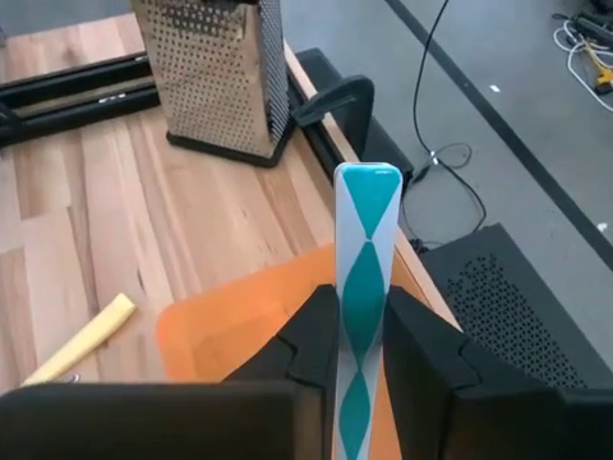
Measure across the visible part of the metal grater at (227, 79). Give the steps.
Real span ~ 12.2 cm
Edge pixels: (156, 79), (286, 79)
Span in pixels = 286 - 156 = 130 px
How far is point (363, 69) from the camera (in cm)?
180.6
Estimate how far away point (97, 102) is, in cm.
45.1
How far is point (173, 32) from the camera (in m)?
0.340
